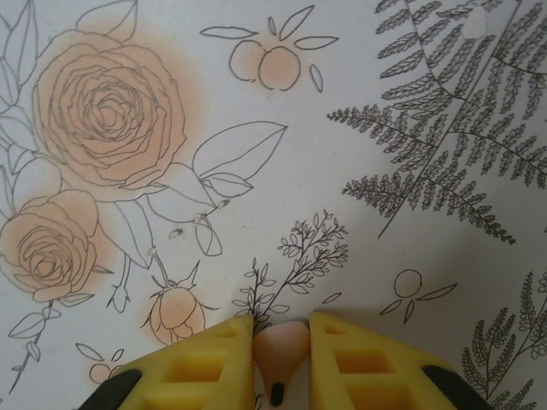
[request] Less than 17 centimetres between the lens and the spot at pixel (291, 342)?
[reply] Yes
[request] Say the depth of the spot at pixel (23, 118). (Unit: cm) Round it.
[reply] 8 centimetres
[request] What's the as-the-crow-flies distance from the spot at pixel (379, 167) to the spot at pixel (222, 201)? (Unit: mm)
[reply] 42 millimetres
